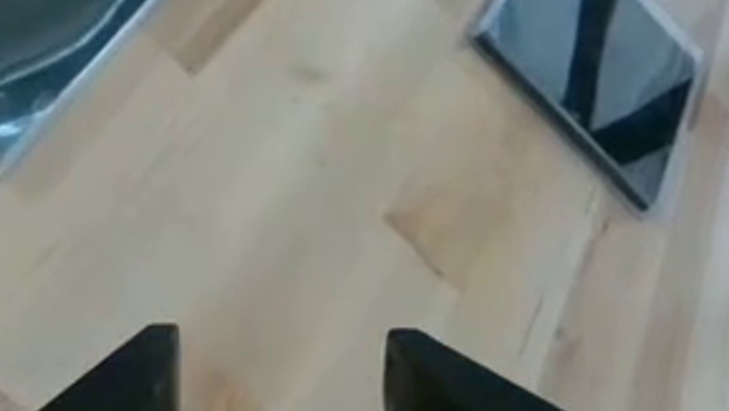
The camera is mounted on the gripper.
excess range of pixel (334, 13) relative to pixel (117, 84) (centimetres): 8.0
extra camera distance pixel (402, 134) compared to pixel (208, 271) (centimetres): 8.2
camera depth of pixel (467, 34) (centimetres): 39.4
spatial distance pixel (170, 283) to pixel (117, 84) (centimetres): 7.1
